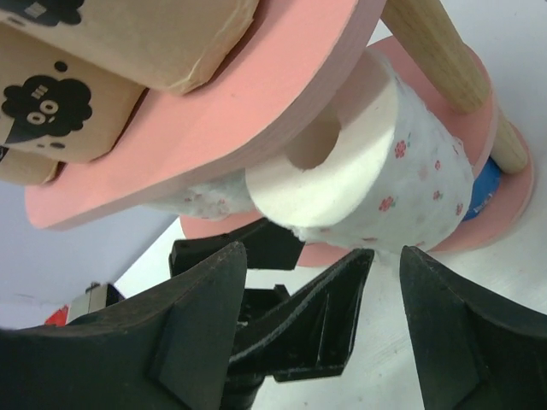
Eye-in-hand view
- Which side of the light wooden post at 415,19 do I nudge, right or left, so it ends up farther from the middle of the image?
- Left.
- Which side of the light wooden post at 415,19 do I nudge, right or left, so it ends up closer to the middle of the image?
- Right.
